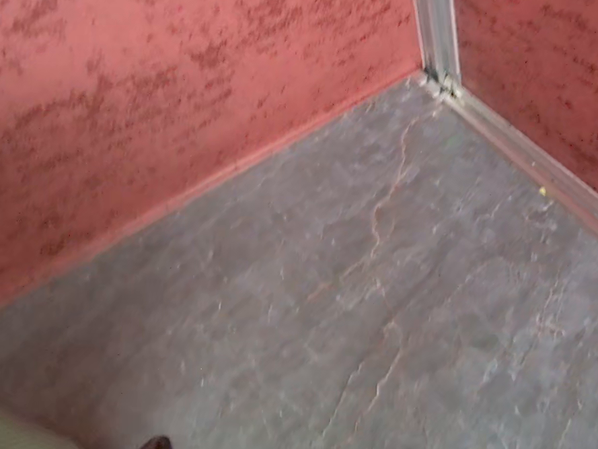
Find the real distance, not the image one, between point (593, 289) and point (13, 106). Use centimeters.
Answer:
49.2
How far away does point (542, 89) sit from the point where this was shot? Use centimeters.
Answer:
40.3
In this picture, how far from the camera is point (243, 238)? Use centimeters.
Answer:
46.4
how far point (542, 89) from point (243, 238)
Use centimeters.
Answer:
32.5
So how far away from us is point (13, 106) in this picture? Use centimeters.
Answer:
43.5
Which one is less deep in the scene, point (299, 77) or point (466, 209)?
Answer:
point (466, 209)
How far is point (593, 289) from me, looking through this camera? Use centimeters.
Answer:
30.6
